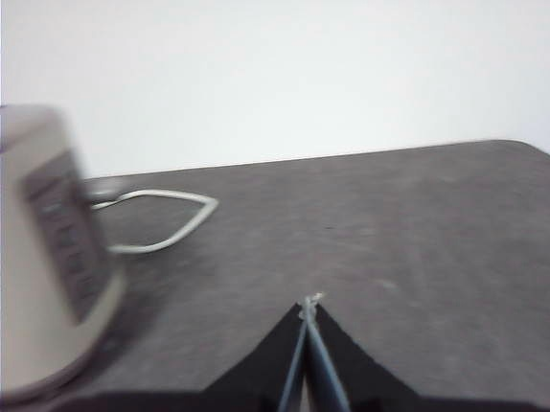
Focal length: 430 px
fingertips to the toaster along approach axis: 13.6 cm
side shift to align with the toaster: 16.8 cm left
